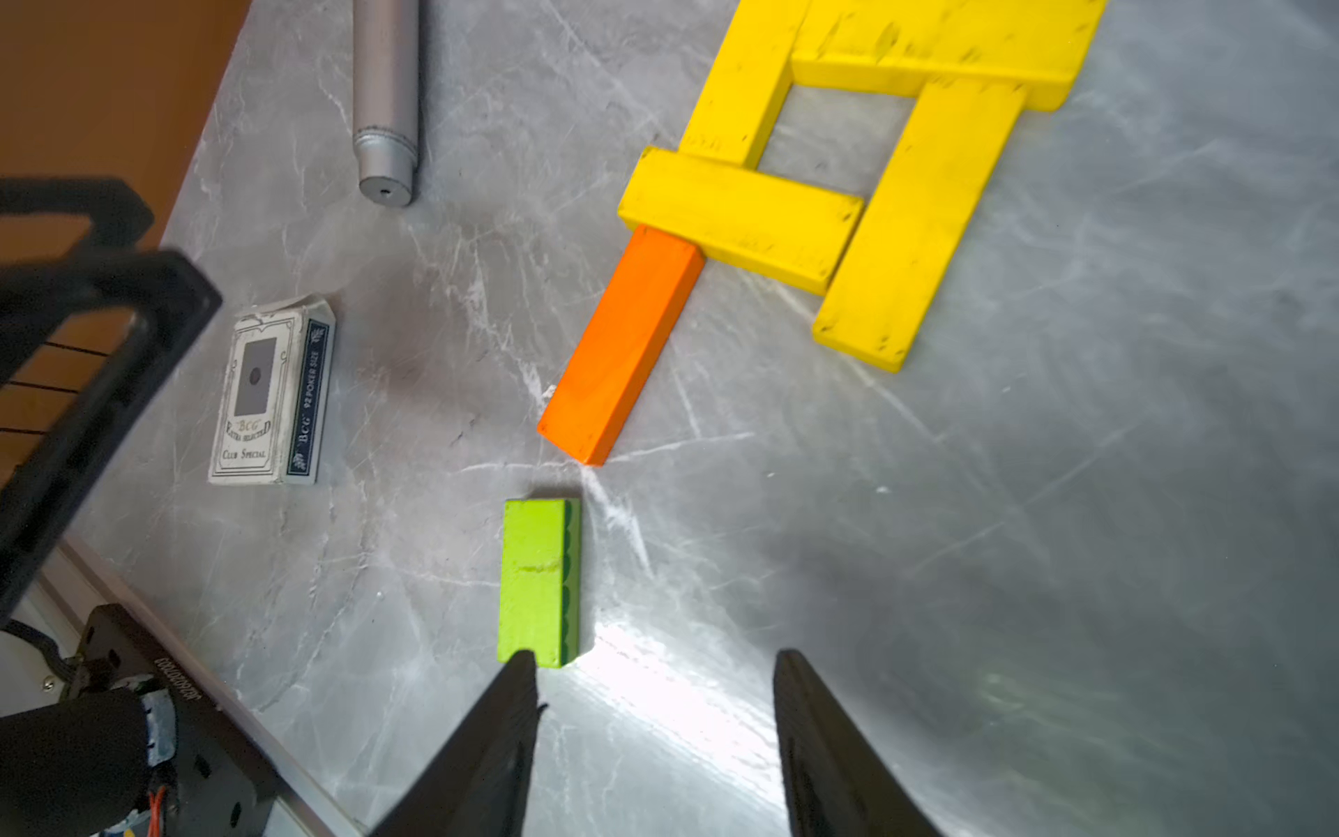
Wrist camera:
**Question:** Report the point-to-point distance between the green bar located at (x=535, y=581) and the card box located at (x=270, y=395).
(a) 19.3cm
(b) 39.9cm
**Answer:** a

**Question:** Determine whether the green bar is narrower than 2cm.
(a) Yes
(b) No
**Answer:** b

**Question:** What's farther from the viewpoint: the card box or the green bar?
(a) the green bar
(b) the card box
**Answer:** b

